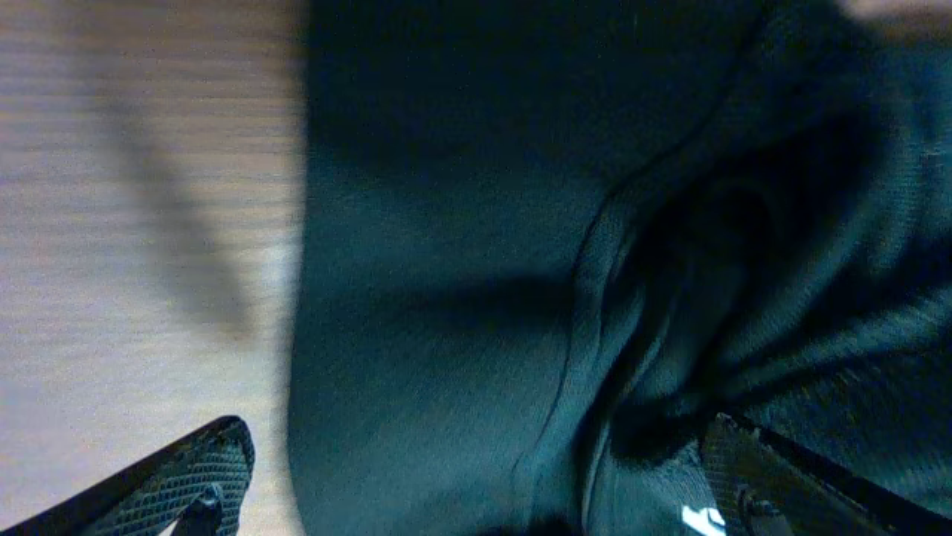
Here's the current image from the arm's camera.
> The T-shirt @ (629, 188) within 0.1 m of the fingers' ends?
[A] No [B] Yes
[B]
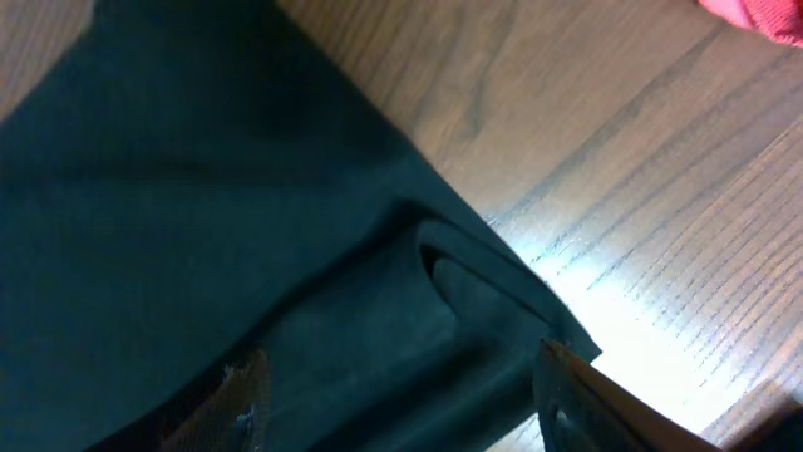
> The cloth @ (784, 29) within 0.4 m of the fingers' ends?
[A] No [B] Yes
[B]
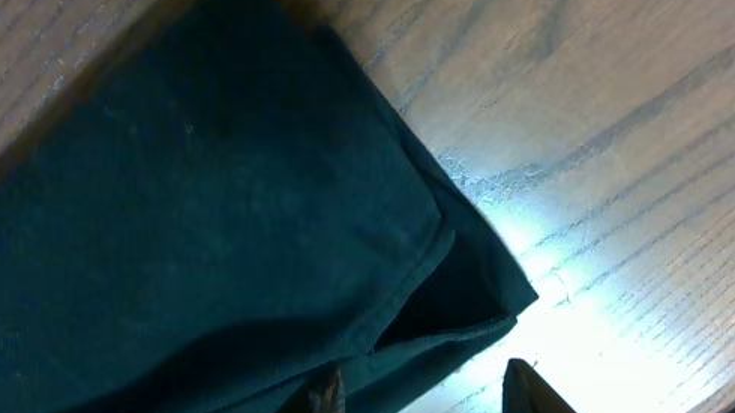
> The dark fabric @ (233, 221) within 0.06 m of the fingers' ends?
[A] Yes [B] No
[B]
